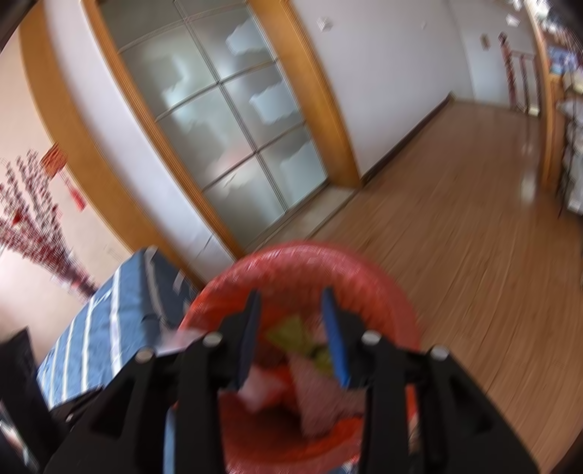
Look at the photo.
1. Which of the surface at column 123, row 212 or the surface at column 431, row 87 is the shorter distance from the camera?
the surface at column 123, row 212
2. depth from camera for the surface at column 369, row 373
0.06 metres
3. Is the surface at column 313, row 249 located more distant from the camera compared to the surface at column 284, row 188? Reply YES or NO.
NO
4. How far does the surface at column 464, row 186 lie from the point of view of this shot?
1.23 metres
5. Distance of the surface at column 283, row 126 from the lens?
1.44 metres
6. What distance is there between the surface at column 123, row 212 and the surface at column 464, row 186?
1.94 metres
